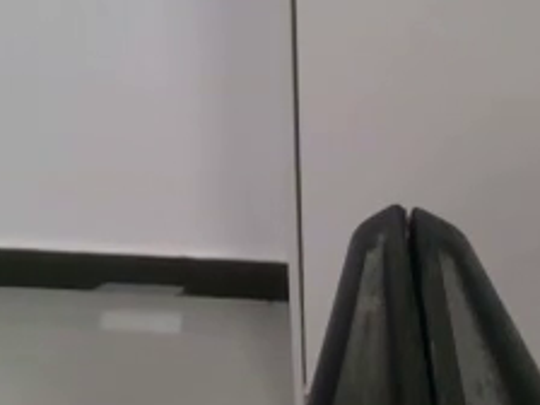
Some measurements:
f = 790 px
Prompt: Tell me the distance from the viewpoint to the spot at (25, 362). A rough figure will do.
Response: 102 cm or so.

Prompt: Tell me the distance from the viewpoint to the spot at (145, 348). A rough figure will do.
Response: 102 cm or so.

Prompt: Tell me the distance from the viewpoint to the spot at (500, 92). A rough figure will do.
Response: 60 cm or so.

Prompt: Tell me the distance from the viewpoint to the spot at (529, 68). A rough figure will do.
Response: 59 cm or so.

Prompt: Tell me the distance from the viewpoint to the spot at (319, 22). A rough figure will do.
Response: 59 cm or so.

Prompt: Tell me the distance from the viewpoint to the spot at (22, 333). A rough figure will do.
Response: 105 cm or so.

